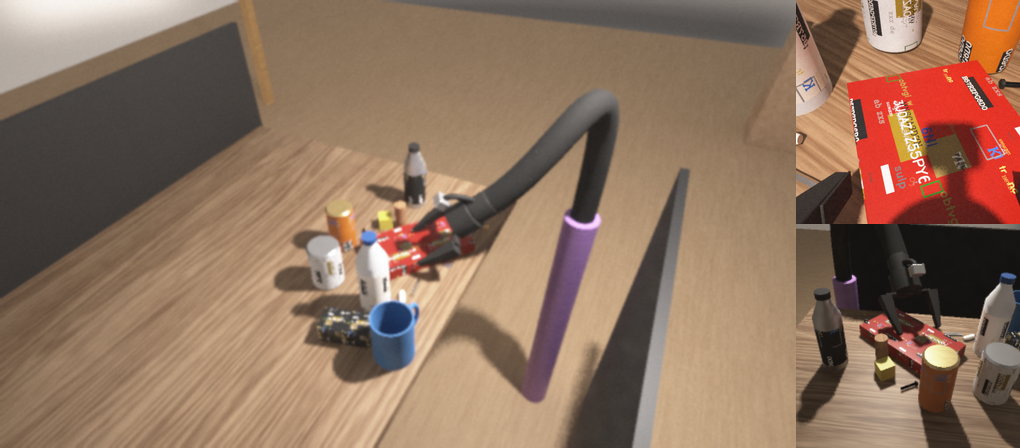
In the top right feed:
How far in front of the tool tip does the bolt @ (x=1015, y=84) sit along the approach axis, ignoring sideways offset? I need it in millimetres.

123 millimetres from the fingertips.

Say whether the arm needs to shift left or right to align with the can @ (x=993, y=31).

Looks like right.

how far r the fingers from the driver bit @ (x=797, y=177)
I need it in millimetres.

Approximately 106 millimetres.

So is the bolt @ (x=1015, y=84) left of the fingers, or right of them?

Should be right.

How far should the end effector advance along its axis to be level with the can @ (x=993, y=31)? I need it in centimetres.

Around 10.6 centimetres to go.

